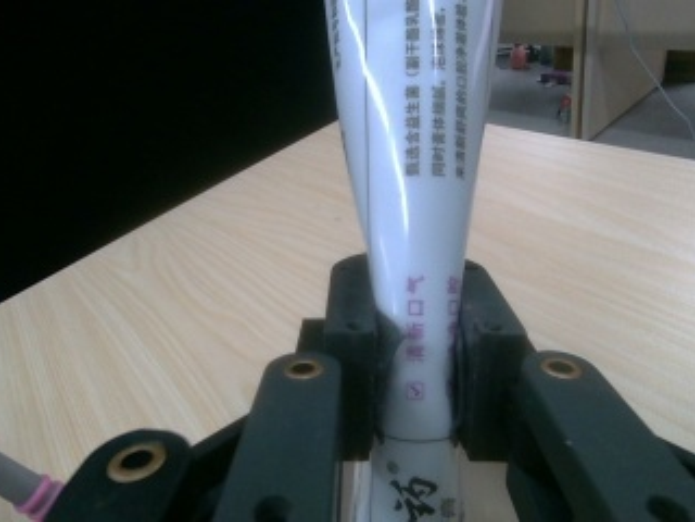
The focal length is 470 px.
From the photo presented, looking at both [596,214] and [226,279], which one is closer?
[596,214]

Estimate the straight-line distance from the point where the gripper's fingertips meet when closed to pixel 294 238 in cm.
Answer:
30.0

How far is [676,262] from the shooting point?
28.3cm

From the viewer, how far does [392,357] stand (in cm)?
8.3

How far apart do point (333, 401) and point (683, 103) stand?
7.622 ft

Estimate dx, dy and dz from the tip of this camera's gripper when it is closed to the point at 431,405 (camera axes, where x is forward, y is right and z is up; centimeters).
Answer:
(-3.0, 0.3, -1.9)

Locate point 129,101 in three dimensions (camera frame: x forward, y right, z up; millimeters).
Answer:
(506, -232, 170)

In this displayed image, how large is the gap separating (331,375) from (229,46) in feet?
1.846

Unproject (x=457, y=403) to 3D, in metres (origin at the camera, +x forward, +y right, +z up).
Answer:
(0.084, 0.020, -0.025)

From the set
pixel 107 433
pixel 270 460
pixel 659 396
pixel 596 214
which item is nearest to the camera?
pixel 270 460

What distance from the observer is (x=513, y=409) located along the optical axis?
7.4cm

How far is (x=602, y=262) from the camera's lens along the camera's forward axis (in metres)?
0.298

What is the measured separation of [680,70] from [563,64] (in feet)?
1.666

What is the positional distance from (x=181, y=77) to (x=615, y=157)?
0.449 m

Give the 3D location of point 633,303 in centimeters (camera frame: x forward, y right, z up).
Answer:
(26.6, 16.4, -2.4)

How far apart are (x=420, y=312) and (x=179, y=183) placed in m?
0.541

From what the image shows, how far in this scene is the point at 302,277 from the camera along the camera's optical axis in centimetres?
35.9

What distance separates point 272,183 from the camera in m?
0.497

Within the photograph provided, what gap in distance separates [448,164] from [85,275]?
1.466 feet

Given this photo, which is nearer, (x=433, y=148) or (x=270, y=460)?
(x=270, y=460)

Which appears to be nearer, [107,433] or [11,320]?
[107,433]

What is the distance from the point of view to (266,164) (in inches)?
21.27

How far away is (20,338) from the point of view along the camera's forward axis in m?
0.386

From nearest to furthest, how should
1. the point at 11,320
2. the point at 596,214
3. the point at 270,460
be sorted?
the point at 270,460, the point at 596,214, the point at 11,320

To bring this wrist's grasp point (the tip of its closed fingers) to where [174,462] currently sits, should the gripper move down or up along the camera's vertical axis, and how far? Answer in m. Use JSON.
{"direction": "down", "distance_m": 0.018}

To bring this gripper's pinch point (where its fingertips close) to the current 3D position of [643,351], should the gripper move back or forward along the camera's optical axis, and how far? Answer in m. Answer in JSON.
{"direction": "forward", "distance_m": 0.128}

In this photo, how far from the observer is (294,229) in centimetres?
41.6
